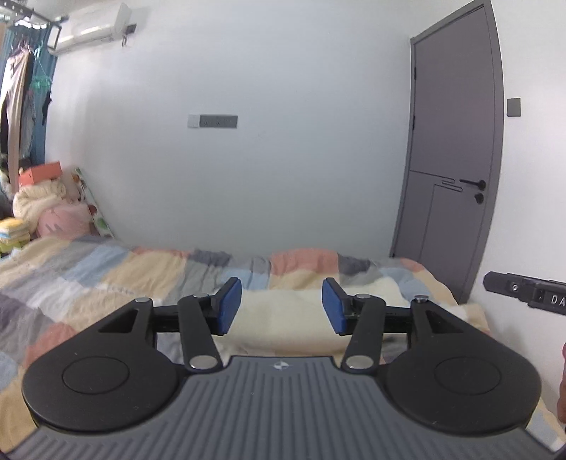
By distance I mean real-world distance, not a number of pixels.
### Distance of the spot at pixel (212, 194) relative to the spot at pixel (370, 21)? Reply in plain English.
They're about 1.9 m apart.

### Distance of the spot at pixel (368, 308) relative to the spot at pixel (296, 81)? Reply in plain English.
They're about 2.0 m apart.

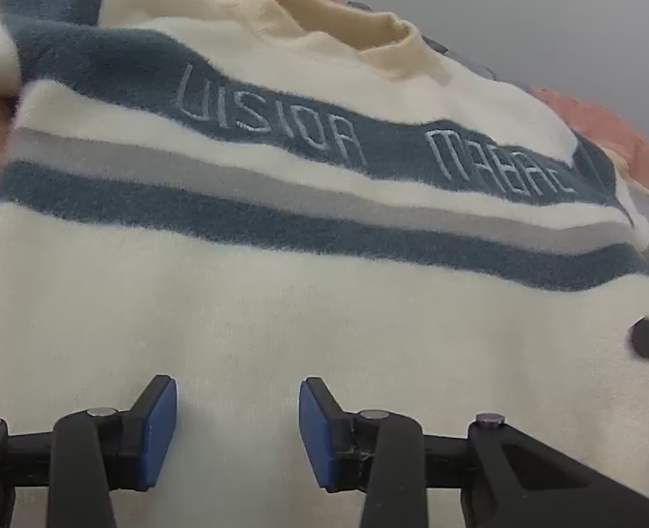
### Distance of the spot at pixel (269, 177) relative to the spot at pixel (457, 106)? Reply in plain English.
They're about 0.3 m apart.

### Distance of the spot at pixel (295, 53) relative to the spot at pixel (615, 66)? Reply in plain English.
They're about 1.6 m apart.

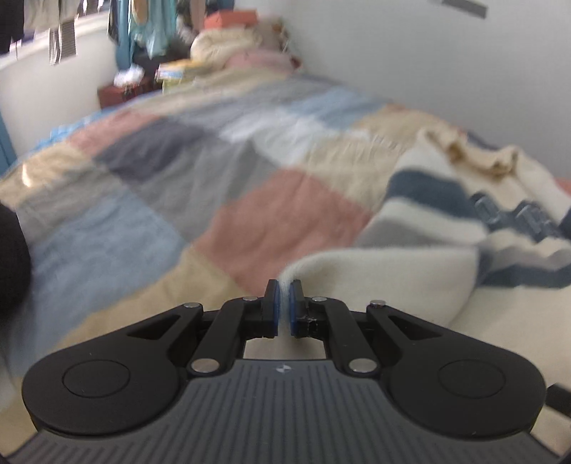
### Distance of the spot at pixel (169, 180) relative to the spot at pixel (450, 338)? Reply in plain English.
They're about 0.4 m apart.

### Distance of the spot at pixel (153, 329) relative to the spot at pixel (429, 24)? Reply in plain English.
They're about 1.8 m apart.

